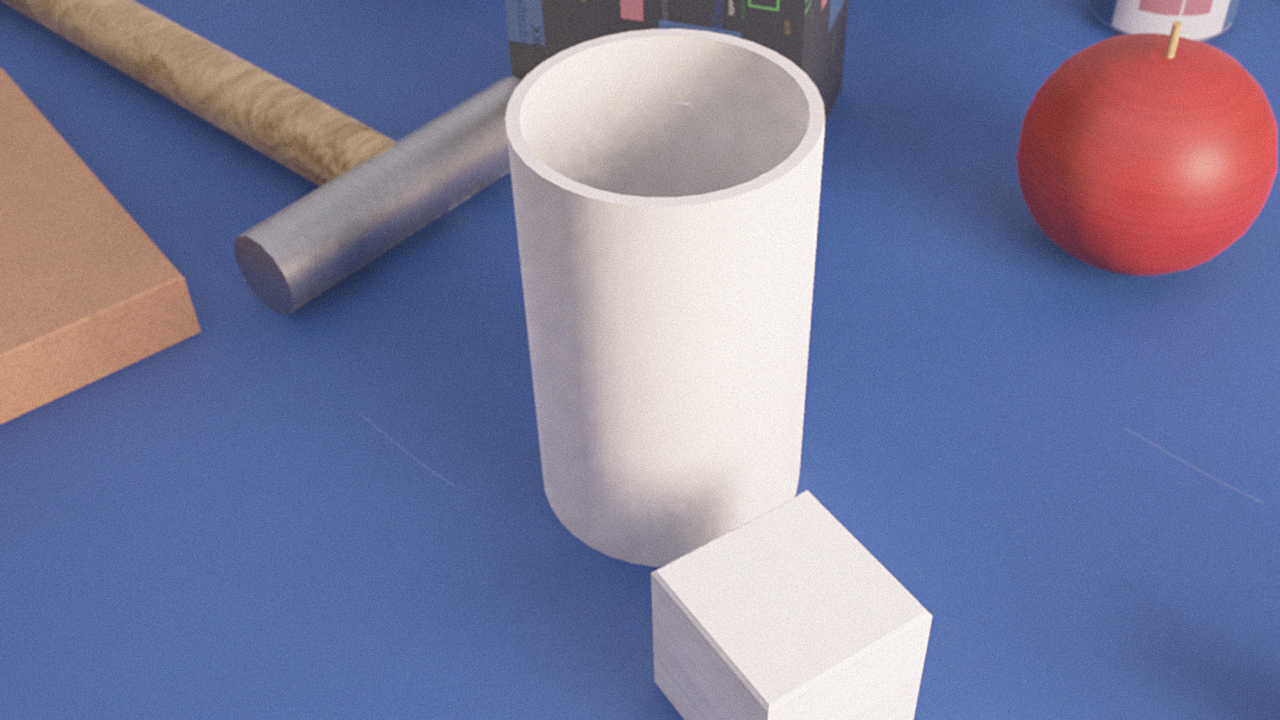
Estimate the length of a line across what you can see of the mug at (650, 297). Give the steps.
Physical size ≈ 6.4 cm
Edges: (526, 311), (812, 281)
Size in the image = √((812 - 526)² + (311 - 281)²) = 288 px
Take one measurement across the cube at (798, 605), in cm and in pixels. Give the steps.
Physical size ≈ 5.6 cm
Edges: (652, 605), (920, 605)
Size in the image = 920 - 652 = 268 px
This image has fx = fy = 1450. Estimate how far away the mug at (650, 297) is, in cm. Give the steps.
Distance from the camera = focal length × physical size / size in the image = 1450 × 6.4 / 288 = 32.2 cm
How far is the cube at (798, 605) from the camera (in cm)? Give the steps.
Distance from the camera = focal length × physical size / size in the image = 1450 × 5.6 / 268 = 30.3 cm
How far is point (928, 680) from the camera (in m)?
0.333
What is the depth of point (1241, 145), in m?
0.392
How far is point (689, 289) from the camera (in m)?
0.298
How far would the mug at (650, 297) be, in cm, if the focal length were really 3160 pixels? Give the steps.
Distance from the camera = focal length × physical size / size in the image = 3160 × 6.4 / 288 = 70.2 cm
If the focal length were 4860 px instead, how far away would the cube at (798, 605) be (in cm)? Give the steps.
Distance from the camera = focal length × physical size / size in the image = 4860 × 5.6 / 268 = 101.6 cm
